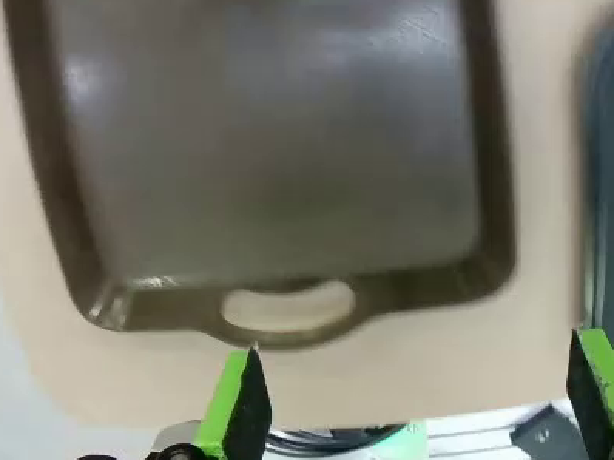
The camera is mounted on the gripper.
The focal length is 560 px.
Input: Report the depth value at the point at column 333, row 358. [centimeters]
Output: 38.0 centimeters
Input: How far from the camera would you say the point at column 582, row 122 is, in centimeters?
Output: 30.1 centimeters
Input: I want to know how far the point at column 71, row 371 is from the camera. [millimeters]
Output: 416 millimeters
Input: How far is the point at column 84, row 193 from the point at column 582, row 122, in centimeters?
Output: 32.0 centimeters
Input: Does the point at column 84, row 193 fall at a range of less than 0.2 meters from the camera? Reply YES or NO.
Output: NO
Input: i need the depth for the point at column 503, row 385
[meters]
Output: 0.375 meters
